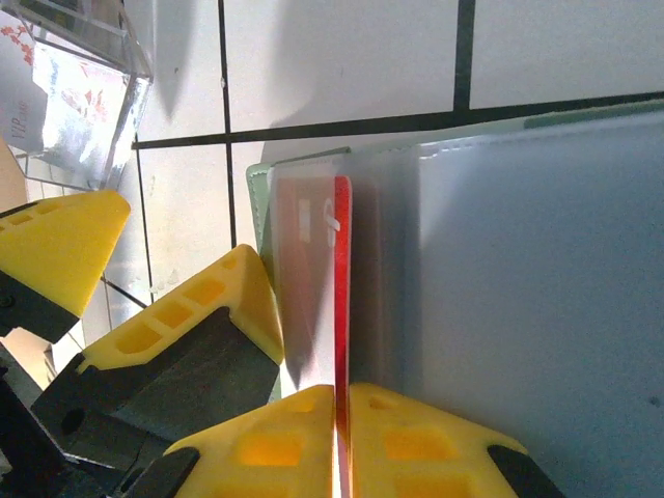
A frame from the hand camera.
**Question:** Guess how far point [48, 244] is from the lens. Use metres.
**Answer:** 0.180 metres

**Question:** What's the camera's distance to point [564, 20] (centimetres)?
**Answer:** 7.4 centimetres

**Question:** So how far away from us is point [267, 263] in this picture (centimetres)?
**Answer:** 14.8 centimetres

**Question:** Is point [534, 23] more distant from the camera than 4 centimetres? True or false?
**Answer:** True

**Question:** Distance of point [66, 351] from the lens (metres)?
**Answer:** 0.499 metres

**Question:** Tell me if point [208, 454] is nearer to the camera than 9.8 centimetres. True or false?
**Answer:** True

